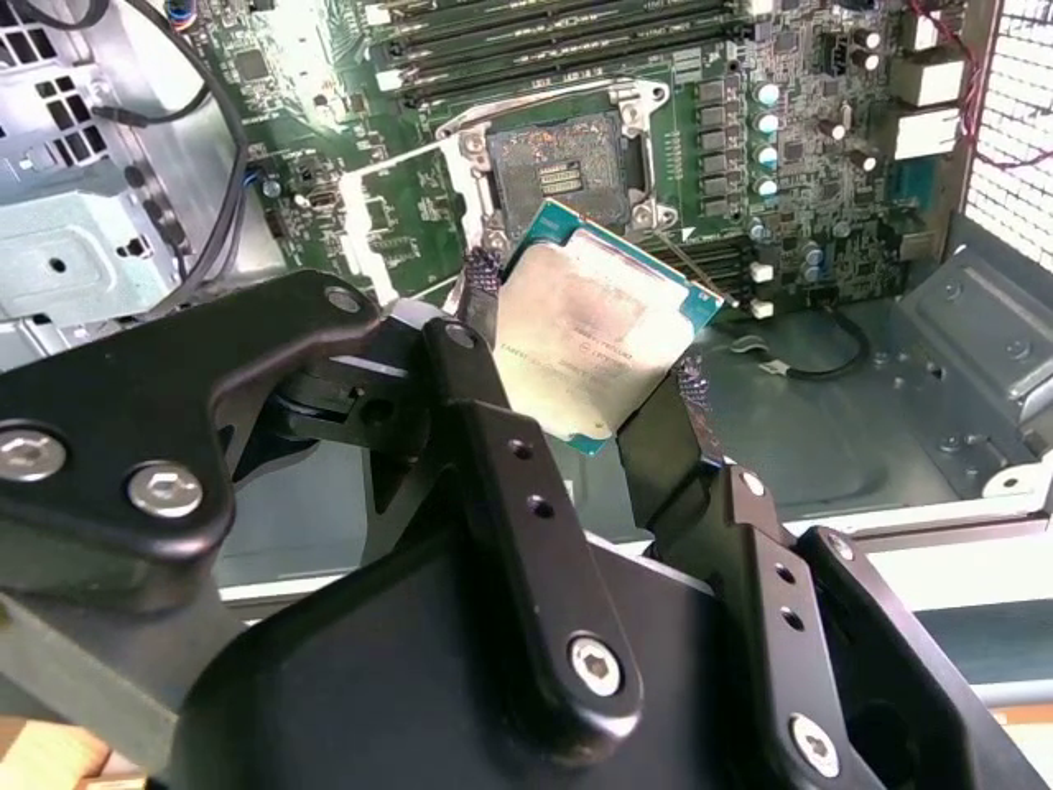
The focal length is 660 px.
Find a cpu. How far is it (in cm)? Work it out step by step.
Position in the image: (593, 338)
Endpoints: (502, 285), (660, 380)
Apparent size = sqrt((660 - 502)^2 + (380 - 285)^2) = 184 px
True size: about 4.1 cm
Distance = focal length * true size / apparent size = 660 * 4.1 / 184 = 14.7 cm
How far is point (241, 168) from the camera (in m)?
0.278
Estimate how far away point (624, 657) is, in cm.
6.5
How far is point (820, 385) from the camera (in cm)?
29.1
